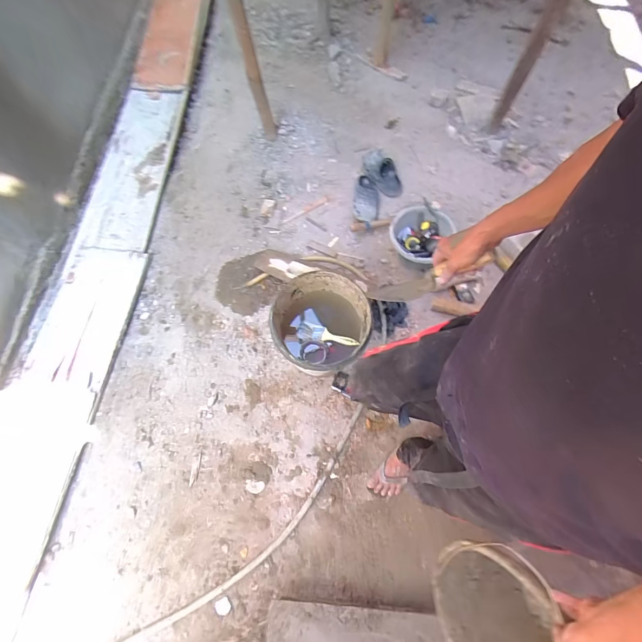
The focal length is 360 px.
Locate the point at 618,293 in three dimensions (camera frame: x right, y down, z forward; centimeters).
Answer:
(15.7, -1.5, 18.9)

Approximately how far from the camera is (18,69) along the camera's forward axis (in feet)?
4.442

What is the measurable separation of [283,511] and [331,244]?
3.432 feet

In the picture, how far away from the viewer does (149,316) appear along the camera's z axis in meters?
1.466

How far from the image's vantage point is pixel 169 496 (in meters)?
1.223

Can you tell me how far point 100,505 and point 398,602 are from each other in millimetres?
996

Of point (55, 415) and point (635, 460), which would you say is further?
point (55, 415)

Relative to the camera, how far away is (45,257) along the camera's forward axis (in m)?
1.445

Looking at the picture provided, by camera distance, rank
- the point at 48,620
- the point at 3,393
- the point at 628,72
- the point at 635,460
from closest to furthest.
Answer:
the point at 635,460 → the point at 48,620 → the point at 3,393 → the point at 628,72

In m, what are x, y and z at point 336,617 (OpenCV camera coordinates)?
(0.045, 0.843, 1.024)

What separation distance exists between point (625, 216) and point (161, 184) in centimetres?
188.0

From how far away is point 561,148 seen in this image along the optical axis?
5.137 ft

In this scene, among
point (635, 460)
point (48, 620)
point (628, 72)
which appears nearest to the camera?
point (635, 460)

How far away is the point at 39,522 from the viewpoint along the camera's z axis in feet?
3.836

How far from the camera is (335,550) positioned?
115.2 cm

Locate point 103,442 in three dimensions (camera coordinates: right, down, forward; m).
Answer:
(-0.765, 0.427, 1.263)

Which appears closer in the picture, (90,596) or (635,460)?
(635,460)

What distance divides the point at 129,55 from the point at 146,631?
266.6cm

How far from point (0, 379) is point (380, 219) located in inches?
61.20

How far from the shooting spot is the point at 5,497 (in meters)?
1.180

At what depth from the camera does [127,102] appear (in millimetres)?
1884

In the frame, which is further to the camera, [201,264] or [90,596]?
[201,264]

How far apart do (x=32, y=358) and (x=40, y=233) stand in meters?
0.496
